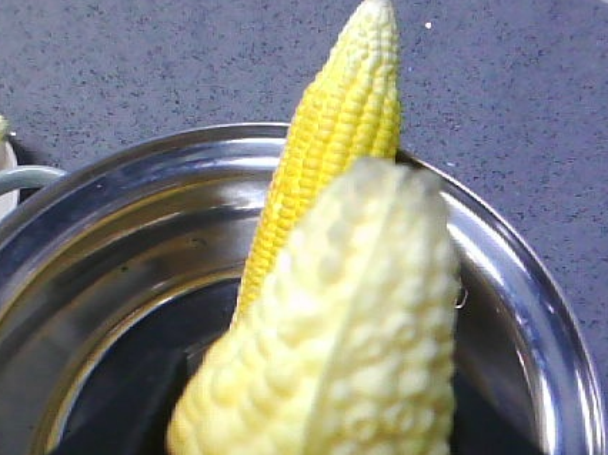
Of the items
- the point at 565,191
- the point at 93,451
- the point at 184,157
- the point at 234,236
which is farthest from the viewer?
the point at 565,191

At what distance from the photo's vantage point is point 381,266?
0.275 ft

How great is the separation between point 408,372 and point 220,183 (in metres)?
0.228

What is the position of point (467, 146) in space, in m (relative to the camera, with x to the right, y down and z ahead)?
(0.109, -0.054, 0.471)

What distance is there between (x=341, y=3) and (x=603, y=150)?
0.227 m

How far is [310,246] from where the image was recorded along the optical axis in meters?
0.087

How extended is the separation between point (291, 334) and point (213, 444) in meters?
0.016

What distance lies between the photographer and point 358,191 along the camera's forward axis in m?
0.089

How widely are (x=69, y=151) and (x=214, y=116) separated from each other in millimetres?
101

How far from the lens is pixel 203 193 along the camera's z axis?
30.6 centimetres

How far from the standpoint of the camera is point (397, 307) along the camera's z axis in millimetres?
84

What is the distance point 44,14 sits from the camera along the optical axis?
0.557 metres

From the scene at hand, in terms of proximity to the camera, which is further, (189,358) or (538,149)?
(538,149)

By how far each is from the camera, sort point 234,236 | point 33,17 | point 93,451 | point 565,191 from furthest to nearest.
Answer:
1. point 33,17
2. point 565,191
3. point 234,236
4. point 93,451

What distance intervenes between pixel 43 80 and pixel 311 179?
1.110ft

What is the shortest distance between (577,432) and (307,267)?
0.596ft

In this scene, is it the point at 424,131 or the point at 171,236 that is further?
the point at 424,131

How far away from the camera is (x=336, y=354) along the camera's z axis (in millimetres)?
82

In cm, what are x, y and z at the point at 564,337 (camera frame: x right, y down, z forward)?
(9.1, 3.8, 24.8)

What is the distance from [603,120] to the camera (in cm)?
48.1

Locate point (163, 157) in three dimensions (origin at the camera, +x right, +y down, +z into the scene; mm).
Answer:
(-58, -29, 295)

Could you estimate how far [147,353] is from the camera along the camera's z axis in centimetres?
32.3

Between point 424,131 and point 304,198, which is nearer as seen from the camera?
point 304,198
